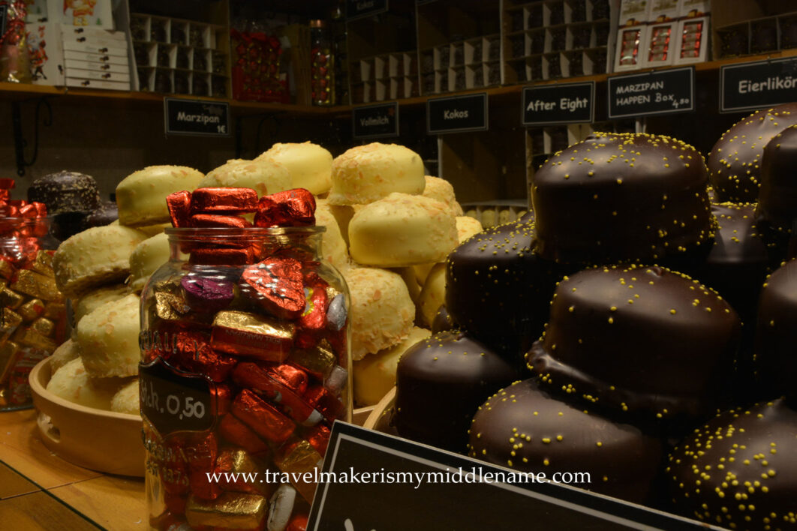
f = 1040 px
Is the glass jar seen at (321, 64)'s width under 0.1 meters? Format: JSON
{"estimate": true}
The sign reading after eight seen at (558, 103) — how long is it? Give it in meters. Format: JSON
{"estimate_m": 0.10}
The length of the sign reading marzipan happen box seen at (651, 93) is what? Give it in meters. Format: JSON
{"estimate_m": 0.11}
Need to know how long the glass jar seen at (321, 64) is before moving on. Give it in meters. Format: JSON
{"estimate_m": 0.16}
